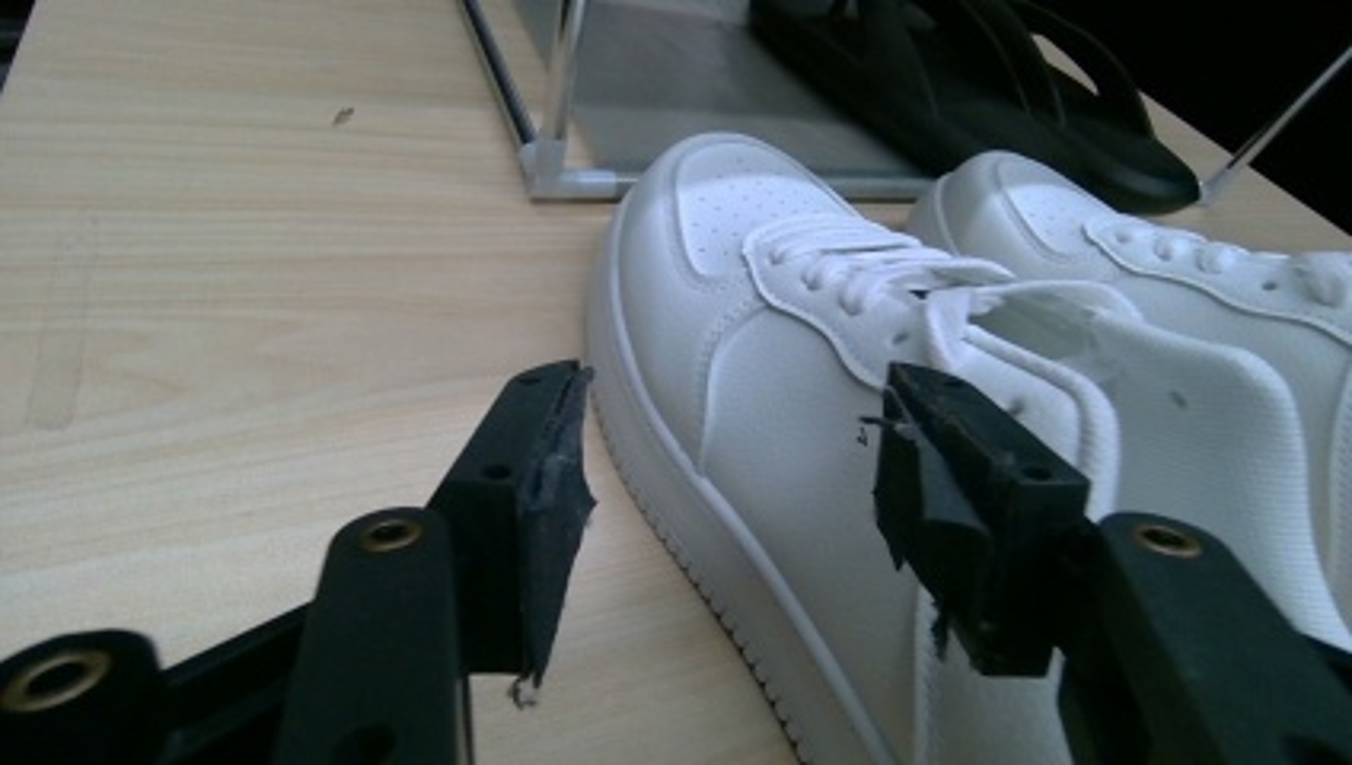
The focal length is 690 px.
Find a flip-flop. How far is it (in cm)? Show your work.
Location: (932, 68)
Endpoints: (768, 47), (1147, 120)
Span in pixels = √((1147 − 768)² + (120 − 47)²) = 386 px
Physical span ≈ 24.4 cm
Depth = focal length × physical span ÷ span in pixels = 690 × 24.4 ÷ 386 = 43.6 cm
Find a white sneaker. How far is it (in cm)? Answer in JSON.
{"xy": [763, 294], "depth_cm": 17.6}
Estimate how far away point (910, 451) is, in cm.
9.1
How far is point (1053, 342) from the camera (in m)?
0.16
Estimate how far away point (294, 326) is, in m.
0.21
